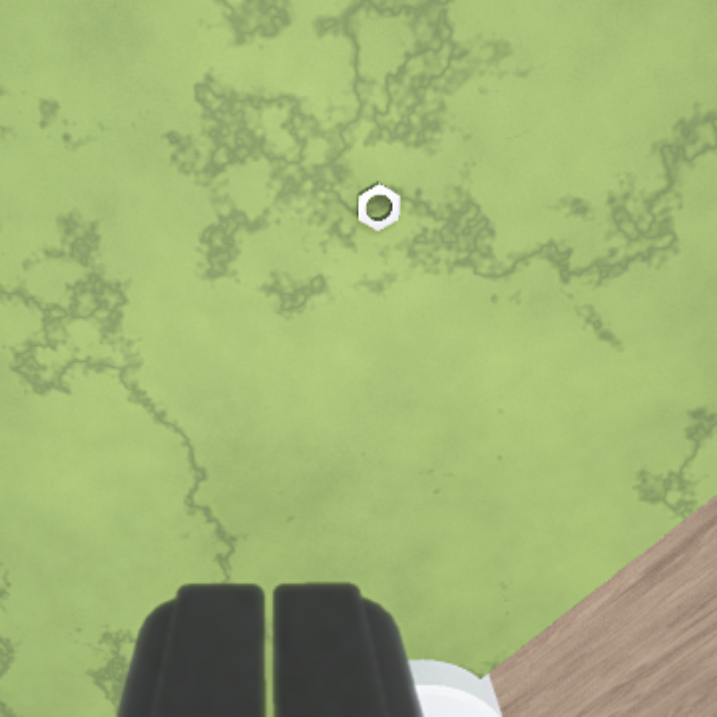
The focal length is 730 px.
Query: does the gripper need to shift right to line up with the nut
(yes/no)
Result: Yes
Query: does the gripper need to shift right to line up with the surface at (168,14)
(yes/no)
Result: No
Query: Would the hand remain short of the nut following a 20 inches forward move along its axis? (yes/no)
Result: No
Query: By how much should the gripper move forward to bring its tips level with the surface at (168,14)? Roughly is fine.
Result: 9 inches
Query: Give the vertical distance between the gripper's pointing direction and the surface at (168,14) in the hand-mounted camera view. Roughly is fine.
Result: Up 4 inches
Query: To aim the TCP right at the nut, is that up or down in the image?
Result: Up
